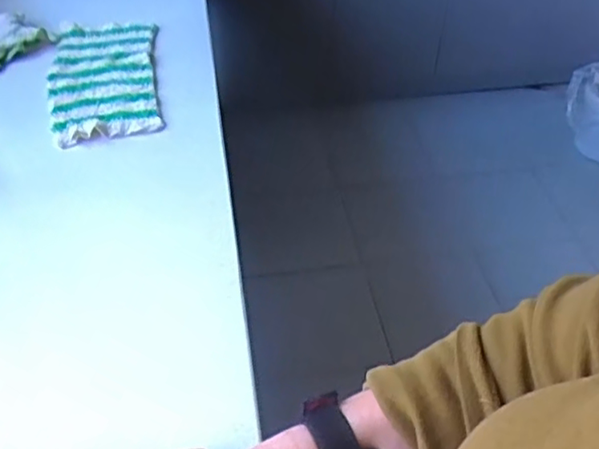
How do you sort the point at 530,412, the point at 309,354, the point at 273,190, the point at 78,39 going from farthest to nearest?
the point at 273,190 → the point at 309,354 → the point at 78,39 → the point at 530,412

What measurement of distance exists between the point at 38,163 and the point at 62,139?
4.0 centimetres

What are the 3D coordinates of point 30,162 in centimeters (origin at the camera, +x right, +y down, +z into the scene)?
(-31.2, -7.2, 72.5)

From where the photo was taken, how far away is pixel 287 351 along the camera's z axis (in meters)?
1.59

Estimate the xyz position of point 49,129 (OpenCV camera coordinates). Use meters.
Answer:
(-0.301, -0.114, 0.751)

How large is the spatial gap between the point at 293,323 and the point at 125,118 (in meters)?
0.95

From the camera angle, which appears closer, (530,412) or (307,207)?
(530,412)

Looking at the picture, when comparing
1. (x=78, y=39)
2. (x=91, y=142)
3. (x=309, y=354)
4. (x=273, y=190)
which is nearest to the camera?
(x=91, y=142)

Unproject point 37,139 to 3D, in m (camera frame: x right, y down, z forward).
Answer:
(-0.311, -0.101, 0.742)

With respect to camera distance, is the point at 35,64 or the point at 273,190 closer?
the point at 35,64

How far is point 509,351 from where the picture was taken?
0.32 meters

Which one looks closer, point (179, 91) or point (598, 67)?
point (179, 91)

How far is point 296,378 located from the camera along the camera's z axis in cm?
157.9

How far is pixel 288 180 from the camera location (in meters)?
1.89

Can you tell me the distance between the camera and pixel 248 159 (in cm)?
187.1

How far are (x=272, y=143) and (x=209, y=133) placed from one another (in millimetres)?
1117

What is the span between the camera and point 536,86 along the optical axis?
220.7 cm

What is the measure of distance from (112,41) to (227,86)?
87.5cm

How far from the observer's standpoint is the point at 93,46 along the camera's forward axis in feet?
2.90

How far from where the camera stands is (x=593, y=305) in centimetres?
28.1

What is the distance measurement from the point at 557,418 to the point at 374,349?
140.5 centimetres

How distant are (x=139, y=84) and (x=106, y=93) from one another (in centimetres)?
4.5

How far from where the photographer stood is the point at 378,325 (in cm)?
161.2
